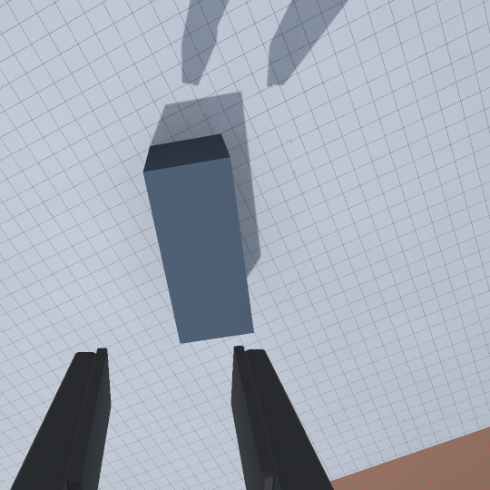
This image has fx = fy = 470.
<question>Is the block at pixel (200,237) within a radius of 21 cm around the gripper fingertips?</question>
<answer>yes</answer>
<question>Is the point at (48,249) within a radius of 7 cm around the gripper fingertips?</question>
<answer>no</answer>
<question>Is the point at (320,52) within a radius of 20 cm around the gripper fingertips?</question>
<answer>yes</answer>
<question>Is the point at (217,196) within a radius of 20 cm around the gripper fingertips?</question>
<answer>yes</answer>
